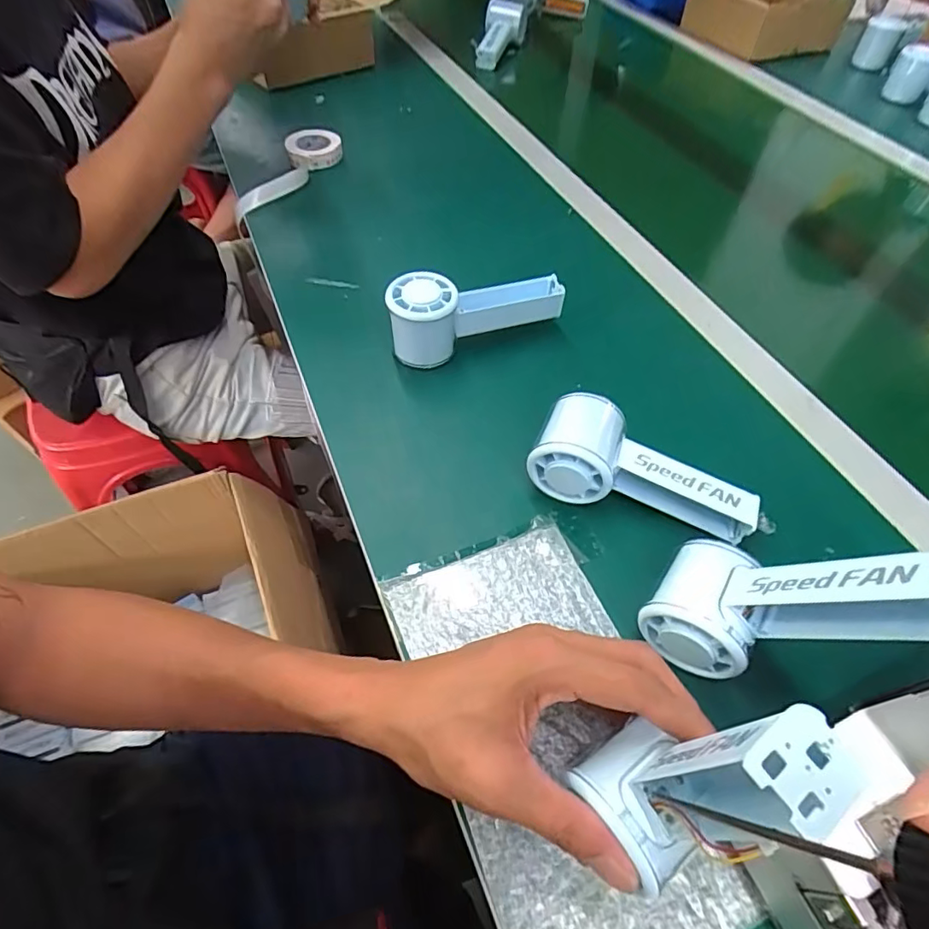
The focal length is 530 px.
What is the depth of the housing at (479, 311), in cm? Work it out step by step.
Edges: (385, 306), (563, 306)
True span ≈ 15.1 cm
Apparent span = 563 - 385 = 178 px
Depth = focal length · true span / apparent span = 530 · 15.1 / 178 = 45.0 cm
